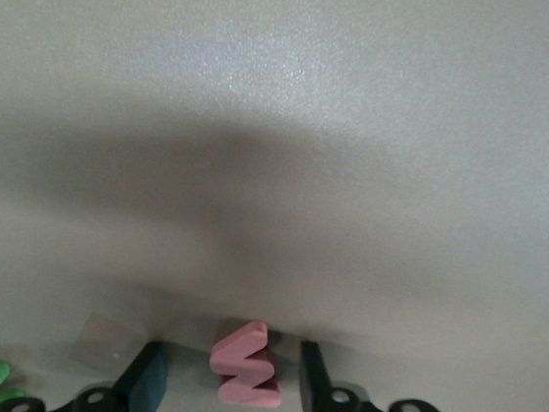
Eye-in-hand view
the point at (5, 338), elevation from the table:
0.0 inches
